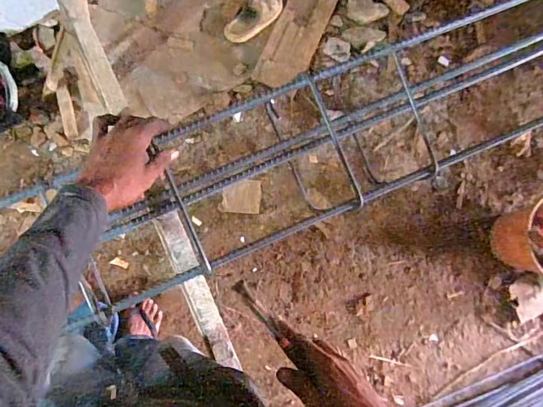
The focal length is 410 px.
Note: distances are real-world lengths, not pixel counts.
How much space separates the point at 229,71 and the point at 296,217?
53.5 cm

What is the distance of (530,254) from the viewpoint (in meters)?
1.395

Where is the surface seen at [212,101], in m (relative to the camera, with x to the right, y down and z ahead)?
(-0.199, -0.334, 1.372)

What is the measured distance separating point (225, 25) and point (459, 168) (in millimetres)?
943

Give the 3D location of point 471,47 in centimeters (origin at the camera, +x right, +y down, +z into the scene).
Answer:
(72.7, -57.0, 166.7)

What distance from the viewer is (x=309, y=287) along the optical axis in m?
1.358

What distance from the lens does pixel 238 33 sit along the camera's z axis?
56.83 inches

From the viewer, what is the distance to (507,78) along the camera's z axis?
1.592 metres

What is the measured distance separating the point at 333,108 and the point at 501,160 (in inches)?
23.59

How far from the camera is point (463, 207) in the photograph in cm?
150.7

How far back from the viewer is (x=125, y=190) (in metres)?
0.467

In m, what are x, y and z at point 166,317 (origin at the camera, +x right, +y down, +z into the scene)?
(-0.321, 0.347, 1.208)

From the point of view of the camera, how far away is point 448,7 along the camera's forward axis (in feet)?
5.358

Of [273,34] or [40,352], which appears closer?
[40,352]

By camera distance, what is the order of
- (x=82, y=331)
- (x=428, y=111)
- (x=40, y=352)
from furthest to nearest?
(x=428, y=111) > (x=82, y=331) > (x=40, y=352)

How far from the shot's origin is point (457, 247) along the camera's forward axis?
4.821 ft

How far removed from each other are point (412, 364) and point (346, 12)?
1.249 m

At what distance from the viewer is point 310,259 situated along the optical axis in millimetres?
1374

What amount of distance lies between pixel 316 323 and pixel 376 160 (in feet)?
1.978

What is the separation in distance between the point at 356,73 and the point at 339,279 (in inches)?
28.65

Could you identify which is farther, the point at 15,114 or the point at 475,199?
the point at 475,199

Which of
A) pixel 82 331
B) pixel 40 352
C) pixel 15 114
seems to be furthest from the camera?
pixel 15 114
